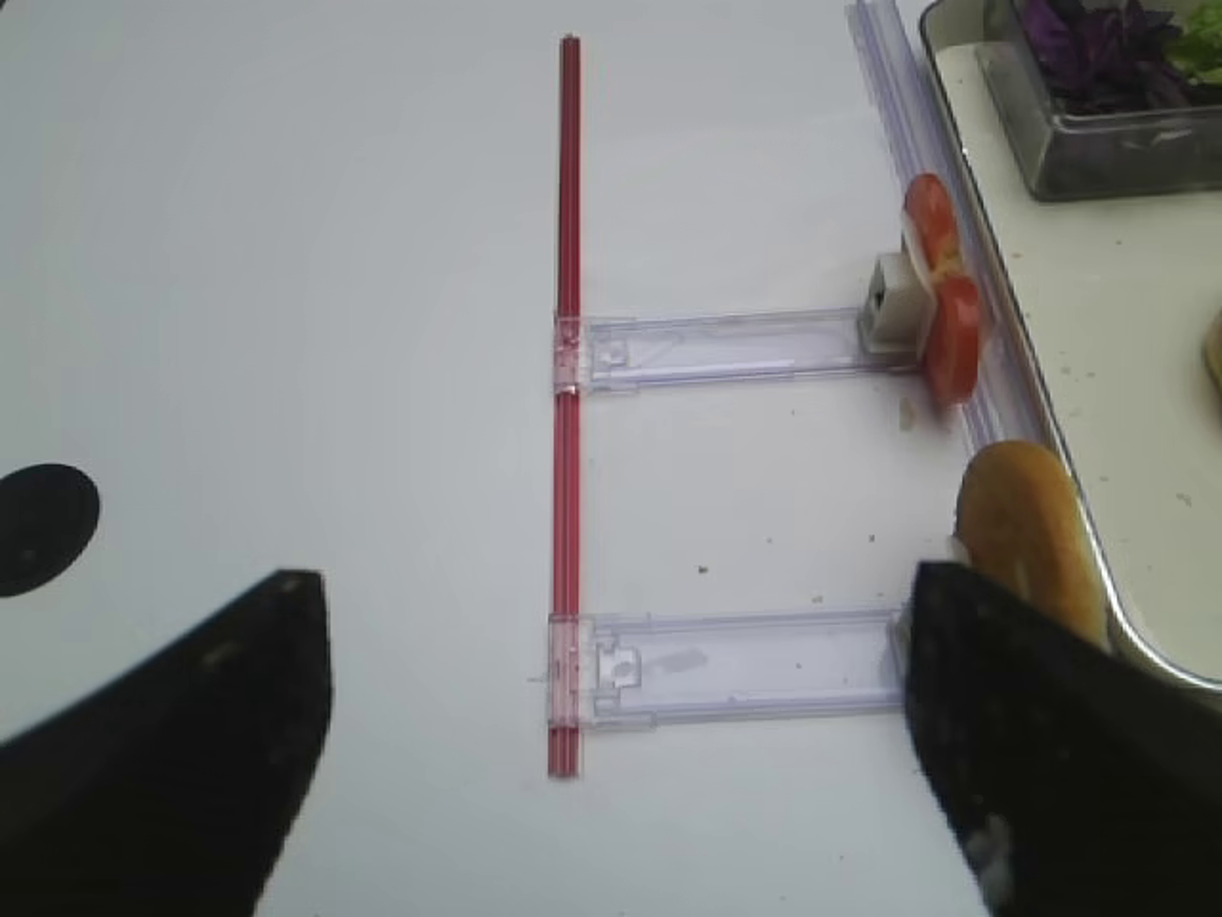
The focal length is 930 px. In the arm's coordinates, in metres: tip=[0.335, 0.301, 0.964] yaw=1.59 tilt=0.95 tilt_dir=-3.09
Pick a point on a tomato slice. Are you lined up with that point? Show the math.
Tomato slice: pixel (951, 348)
Spot straight below the gripper: (640, 866)
Error right in the picture: about 0.117 m
Error up in the picture: about 0.161 m
Picture right, in the arm's axes = (cos(yaw), sin(yaw)) = (cos(1.59), sin(1.59)) = (-0.019, 1.000)
Picture up, in the arm's axes = (-sin(yaw), cos(yaw)) = (-1.000, -0.019)
Move = error right * picture right + error up * picture up = 0.117 * (-0.019, 1.000) + 0.161 * (-1.000, -0.019) = (-0.163, 0.114) m
Goal = tip + move = (0.335, 0.301) + (-0.163, 0.114) = (0.172, 0.415) m
Distance to move = sqrt((-0.163)^2 + 0.114^2) = 0.199 m
Lined up (within 0.02 m)? 0.199 >= 0.02, so no
